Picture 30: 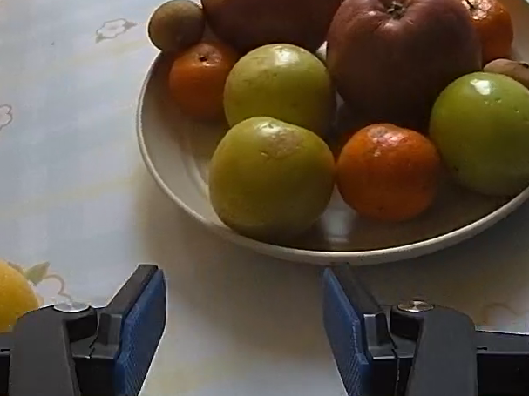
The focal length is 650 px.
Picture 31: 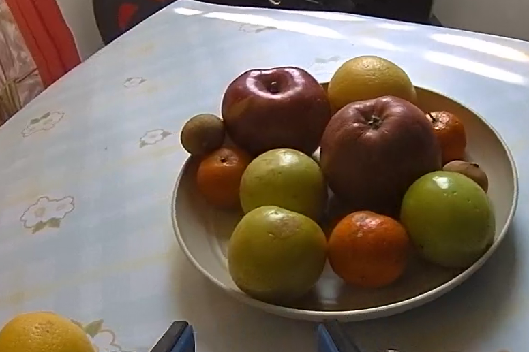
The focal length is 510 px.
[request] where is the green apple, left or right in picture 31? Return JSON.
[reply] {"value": "right"}
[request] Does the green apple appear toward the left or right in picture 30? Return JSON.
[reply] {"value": "right"}
